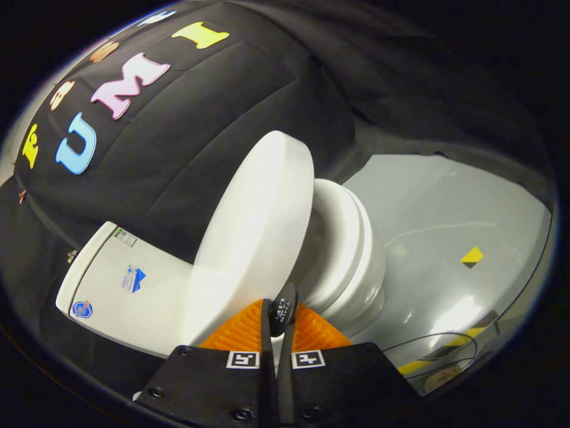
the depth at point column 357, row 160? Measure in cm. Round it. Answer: Its depth is about 87 cm.
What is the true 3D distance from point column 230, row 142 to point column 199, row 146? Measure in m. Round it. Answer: Around 0.12 m, point to point.
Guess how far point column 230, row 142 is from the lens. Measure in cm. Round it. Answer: Maybe 66 cm.
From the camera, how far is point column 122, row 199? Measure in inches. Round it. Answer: I'd say 25 in.
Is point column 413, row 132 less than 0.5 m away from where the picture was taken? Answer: No
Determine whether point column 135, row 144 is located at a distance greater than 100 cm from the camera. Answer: No
